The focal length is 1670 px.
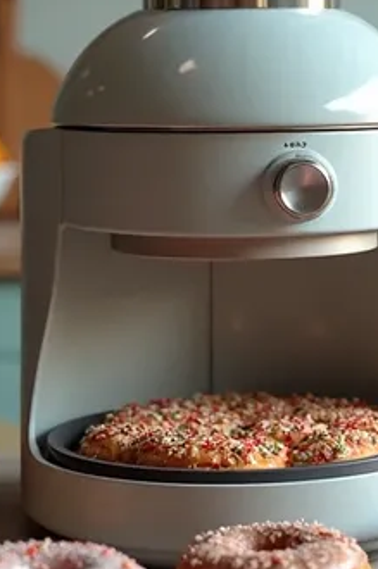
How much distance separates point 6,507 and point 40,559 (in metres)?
0.37

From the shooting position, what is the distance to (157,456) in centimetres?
124

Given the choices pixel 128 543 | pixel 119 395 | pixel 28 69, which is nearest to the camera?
pixel 128 543

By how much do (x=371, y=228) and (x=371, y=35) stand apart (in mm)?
159

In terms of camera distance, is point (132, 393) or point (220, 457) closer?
point (220, 457)

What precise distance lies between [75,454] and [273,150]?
28 centimetres

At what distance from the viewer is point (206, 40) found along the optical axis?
126 centimetres

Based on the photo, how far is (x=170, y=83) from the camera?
1247mm

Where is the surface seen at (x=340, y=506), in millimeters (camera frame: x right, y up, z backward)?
(109, -159, -1212)

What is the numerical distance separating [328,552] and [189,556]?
0.30ft

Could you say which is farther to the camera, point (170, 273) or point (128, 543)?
point (170, 273)

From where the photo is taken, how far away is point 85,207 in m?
1.30

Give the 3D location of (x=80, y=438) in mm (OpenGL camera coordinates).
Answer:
(-88, -125, -1374)

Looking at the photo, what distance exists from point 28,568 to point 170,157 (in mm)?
341

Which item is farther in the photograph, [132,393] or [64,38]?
[64,38]

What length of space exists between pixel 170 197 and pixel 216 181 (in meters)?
0.04

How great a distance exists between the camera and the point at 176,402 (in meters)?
1.40

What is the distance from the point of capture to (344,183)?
4.11 feet

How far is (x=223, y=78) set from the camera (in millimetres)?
1237

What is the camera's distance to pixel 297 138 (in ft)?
4.08

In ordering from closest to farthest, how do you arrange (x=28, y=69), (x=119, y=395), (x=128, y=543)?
(x=128, y=543) < (x=119, y=395) < (x=28, y=69)

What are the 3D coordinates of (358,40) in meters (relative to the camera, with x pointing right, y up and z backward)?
(0.13, 0.19, -1.29)

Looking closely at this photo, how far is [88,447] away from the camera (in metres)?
1.30
